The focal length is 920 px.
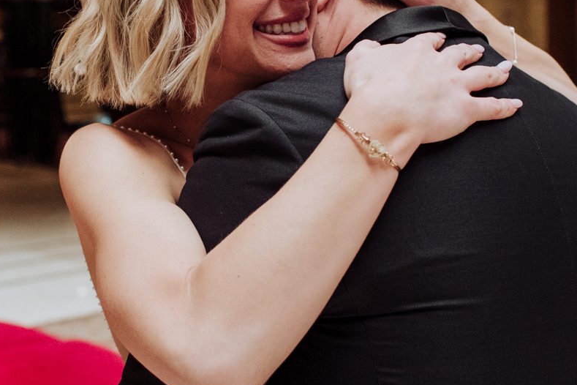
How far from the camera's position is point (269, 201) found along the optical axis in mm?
902

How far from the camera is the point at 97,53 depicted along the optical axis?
1.32 m

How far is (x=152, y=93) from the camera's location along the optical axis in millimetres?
1277

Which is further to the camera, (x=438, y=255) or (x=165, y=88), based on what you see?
(x=165, y=88)

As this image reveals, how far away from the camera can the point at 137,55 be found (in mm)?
1273

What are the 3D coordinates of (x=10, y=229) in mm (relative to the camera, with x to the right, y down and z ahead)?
(-2737, 364, 9008)

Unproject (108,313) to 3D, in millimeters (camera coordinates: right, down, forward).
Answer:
(-201, 135, 1033)

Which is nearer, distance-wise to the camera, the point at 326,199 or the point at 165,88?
the point at 326,199

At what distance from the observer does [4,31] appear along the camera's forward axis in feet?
73.1

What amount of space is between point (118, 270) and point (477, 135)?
0.41 metres

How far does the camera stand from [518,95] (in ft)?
3.31

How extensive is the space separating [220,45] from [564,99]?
48 cm

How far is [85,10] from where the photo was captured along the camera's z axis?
1.35m

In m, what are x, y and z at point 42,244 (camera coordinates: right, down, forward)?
(-2.23, 0.47, 8.34)

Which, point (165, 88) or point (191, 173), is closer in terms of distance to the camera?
point (191, 173)

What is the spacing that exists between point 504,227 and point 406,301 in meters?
0.12

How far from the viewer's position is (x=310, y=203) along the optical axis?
2.89 ft

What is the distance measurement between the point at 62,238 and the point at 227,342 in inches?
316

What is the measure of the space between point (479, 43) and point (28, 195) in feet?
35.4

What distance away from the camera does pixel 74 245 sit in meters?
8.35

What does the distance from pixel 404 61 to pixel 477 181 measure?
6.2 inches
